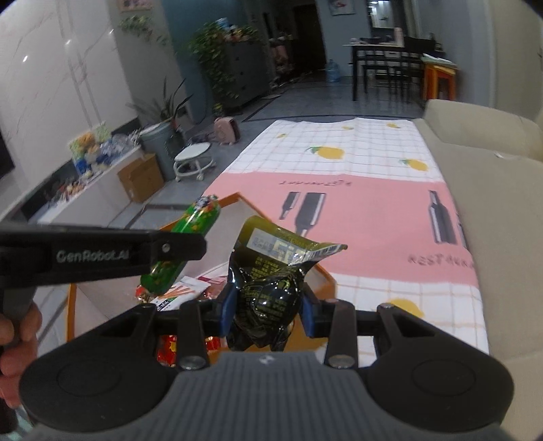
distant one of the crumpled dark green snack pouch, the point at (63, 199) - The point at (63, 199)
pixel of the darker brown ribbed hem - Not in the image
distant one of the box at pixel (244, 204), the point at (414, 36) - The point at (414, 36)
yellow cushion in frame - No
